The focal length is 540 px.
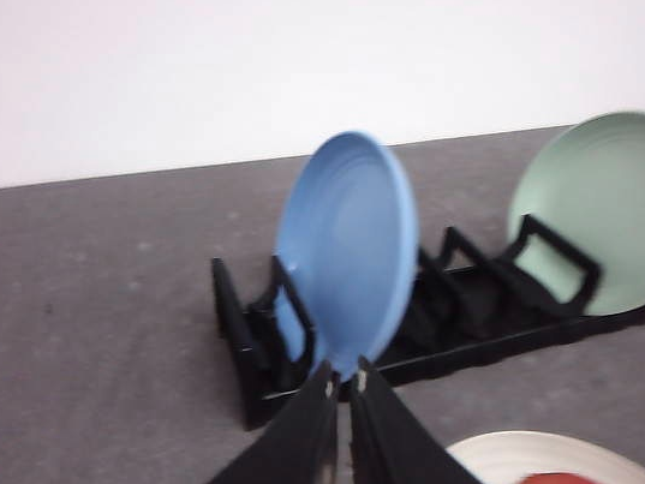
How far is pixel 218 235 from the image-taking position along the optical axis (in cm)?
63.9

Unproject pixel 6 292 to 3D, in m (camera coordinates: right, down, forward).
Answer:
(-0.303, 0.049, 0.540)

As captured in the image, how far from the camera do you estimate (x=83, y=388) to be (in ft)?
1.442

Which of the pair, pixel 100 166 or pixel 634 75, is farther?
pixel 634 75

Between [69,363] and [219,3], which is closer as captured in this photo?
[69,363]

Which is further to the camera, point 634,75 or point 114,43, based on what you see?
point 634,75

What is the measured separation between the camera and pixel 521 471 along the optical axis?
37.3 centimetres

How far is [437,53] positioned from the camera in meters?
0.853

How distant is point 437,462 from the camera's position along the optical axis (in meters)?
0.081

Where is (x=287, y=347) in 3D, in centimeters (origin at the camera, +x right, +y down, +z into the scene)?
(-2.9, 8.7, 45.0)

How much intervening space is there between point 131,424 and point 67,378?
0.253ft

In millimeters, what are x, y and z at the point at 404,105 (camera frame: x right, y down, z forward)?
(132, -221, 876)

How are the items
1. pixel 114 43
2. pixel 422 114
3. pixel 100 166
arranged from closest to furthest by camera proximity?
pixel 114 43 → pixel 100 166 → pixel 422 114

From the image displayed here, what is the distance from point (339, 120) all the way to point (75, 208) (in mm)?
394

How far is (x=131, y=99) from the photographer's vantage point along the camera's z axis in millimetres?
718

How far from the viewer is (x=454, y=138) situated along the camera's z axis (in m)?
0.933

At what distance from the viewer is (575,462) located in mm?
371

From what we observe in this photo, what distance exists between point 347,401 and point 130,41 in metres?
0.684

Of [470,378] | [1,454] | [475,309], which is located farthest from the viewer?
[475,309]

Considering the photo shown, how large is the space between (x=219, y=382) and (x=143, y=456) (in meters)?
0.081

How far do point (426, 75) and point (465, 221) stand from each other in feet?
0.981

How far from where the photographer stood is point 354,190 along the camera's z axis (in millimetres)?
450

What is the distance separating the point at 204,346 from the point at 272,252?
15.9cm
